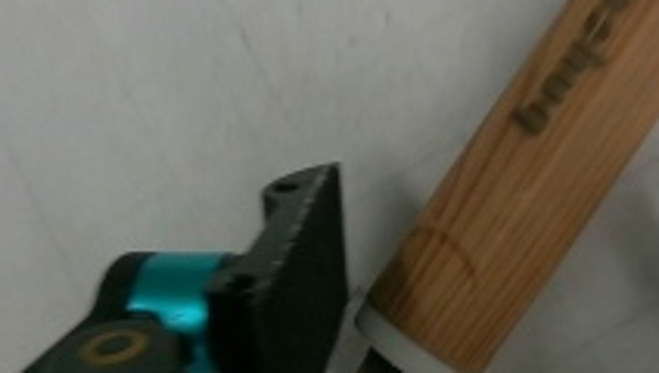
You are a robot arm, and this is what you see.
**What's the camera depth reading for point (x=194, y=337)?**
Point (x=194, y=337) sits about 6.5 cm away.

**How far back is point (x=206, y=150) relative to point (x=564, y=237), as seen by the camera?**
by 2.8 cm

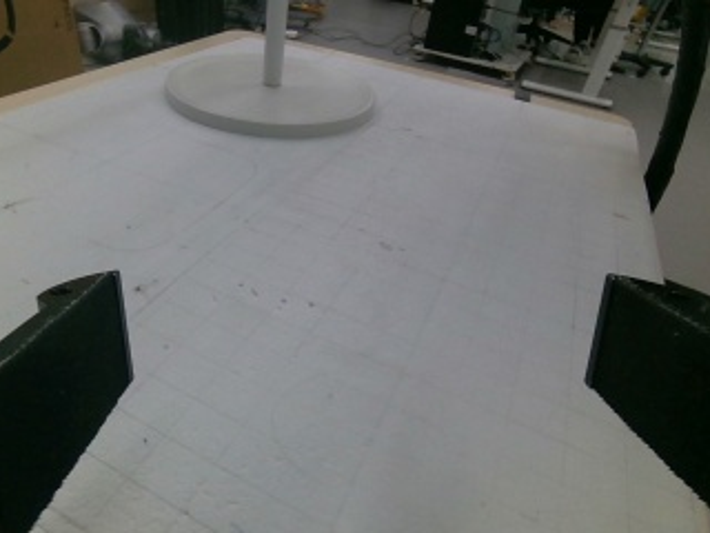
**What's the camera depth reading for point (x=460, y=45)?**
Point (x=460, y=45) sits about 300.4 cm away.

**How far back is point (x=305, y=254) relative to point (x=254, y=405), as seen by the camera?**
by 9.4 cm

